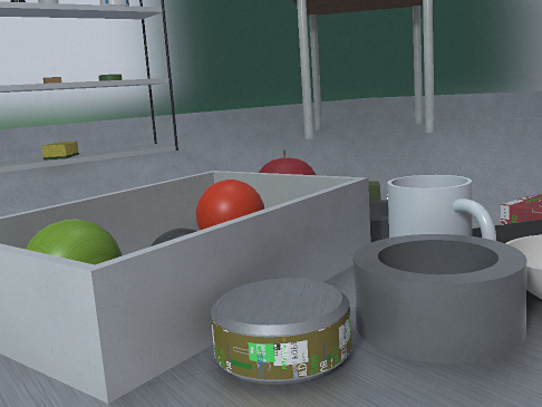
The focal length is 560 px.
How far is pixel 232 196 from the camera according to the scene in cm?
43.9

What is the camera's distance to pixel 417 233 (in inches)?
17.27

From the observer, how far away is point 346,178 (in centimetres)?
53.0

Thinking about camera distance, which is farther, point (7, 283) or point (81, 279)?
point (7, 283)

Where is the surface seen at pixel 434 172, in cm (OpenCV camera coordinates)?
(28.9, -5.5, 99.1)

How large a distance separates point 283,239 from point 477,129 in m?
1.464

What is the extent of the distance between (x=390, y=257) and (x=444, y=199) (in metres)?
0.070

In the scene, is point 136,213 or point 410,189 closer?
point 410,189

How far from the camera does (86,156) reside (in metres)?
1.567

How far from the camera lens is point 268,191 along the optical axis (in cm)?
59.2

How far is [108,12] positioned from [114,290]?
146.0 centimetres

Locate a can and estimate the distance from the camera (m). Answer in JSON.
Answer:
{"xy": [281, 330], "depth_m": 0.307}

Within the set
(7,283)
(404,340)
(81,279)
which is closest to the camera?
(81,279)

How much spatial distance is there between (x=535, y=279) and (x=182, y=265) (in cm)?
23.4

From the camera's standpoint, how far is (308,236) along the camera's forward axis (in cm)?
45.1

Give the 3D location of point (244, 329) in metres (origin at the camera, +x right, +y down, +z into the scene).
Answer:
(-0.014, 0.069, 0.312)

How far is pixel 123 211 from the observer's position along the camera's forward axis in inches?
21.35

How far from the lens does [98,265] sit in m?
0.303
